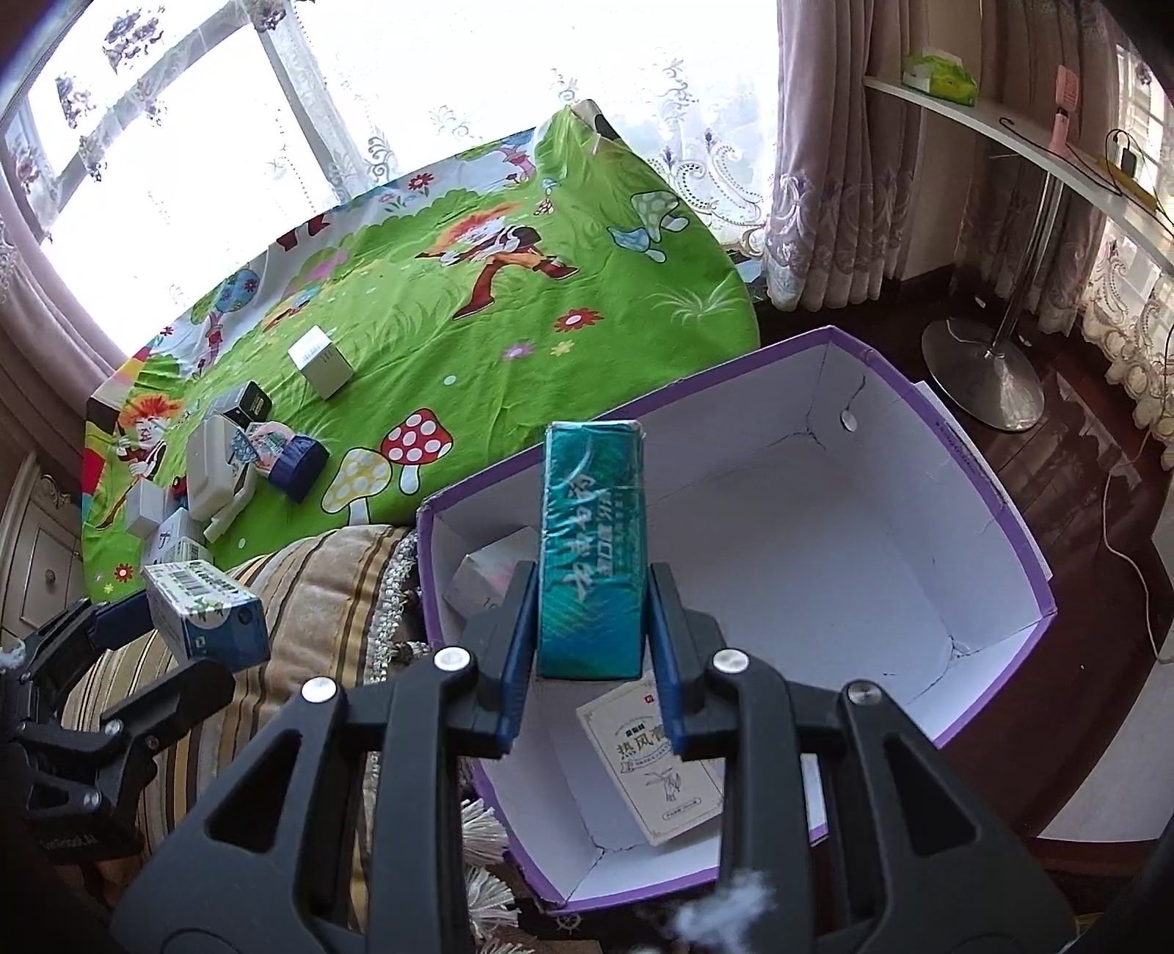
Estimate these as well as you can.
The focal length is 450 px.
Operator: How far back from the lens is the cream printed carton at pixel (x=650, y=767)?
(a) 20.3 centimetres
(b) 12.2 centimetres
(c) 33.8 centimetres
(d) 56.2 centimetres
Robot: a
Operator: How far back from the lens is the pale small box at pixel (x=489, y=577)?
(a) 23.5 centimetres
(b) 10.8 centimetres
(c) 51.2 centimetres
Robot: a
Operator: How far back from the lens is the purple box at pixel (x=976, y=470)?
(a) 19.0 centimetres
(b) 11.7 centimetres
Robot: a
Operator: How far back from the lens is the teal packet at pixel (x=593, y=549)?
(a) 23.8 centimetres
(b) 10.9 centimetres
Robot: b
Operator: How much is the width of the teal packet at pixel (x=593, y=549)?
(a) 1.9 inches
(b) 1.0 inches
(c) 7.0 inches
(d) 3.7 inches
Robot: b
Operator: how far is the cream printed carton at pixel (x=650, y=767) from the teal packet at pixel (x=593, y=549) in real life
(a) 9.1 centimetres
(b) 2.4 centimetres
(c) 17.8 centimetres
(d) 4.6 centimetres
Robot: c
